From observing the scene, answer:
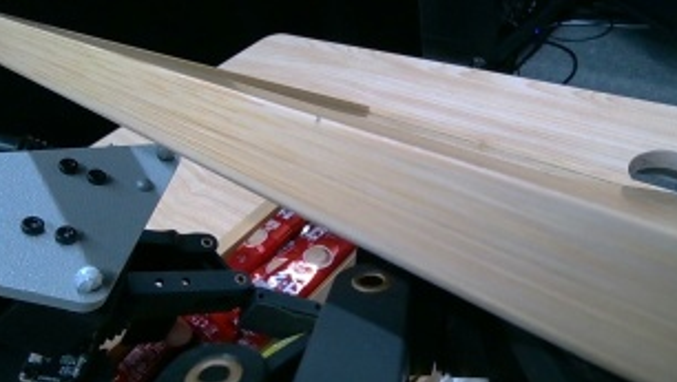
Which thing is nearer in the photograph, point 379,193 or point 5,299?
point 379,193

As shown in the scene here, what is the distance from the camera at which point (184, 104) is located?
8.6cm

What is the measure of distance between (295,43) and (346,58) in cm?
10.7

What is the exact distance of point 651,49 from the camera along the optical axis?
1.535 meters

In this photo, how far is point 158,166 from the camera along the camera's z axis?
153 mm

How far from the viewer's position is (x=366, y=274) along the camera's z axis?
8.0cm

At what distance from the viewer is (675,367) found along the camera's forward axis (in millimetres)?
46

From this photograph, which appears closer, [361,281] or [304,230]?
[361,281]

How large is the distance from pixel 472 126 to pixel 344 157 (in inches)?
15.12

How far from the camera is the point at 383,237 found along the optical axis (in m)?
0.064

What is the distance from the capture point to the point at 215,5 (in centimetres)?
107.5

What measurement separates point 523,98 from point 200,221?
0.315m

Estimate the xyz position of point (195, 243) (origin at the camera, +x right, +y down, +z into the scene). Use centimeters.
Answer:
(-5.9, 2.2, 20.9)

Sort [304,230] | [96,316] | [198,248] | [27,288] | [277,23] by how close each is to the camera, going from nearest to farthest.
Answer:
1. [27,288]
2. [96,316]
3. [198,248]
4. [304,230]
5. [277,23]

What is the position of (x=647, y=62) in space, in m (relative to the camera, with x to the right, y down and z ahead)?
(1.020, -0.426, 1.487)

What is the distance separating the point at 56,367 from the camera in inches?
5.97

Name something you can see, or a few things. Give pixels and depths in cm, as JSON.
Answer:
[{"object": "wooden lid", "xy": [386, 193], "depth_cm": 6.3}]

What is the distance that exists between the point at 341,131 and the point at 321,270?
0.611 ft
